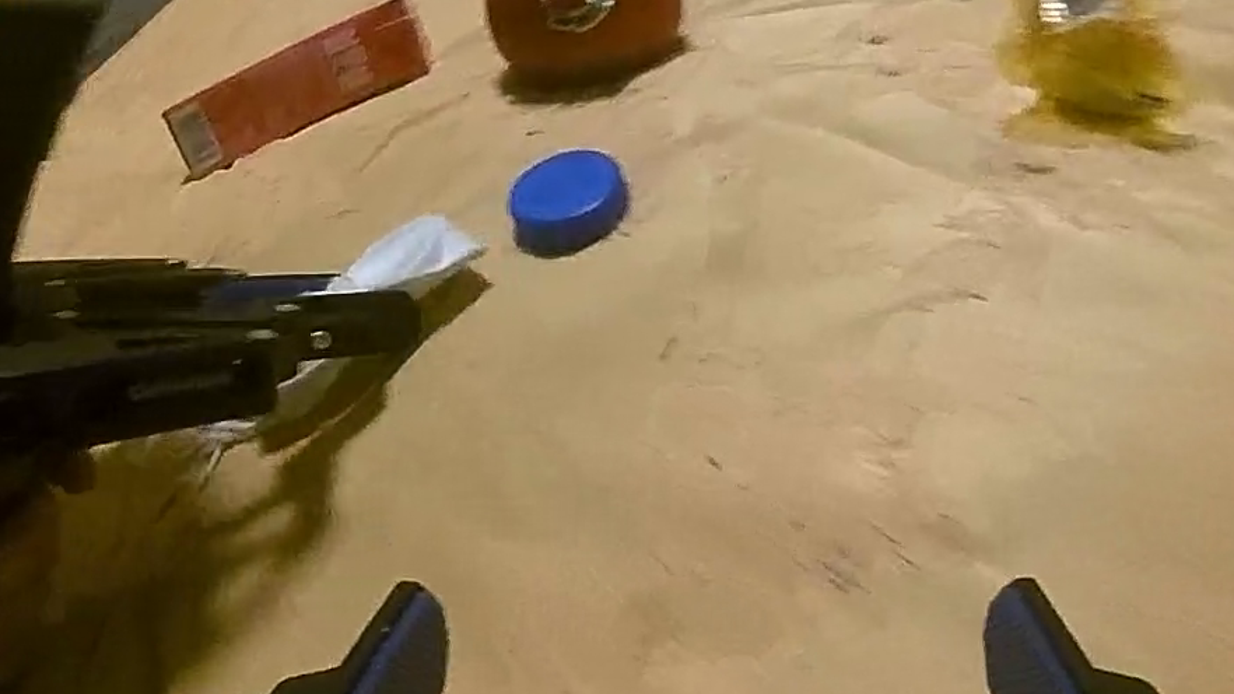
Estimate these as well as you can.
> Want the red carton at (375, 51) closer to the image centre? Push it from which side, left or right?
left
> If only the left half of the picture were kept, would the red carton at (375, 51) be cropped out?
no
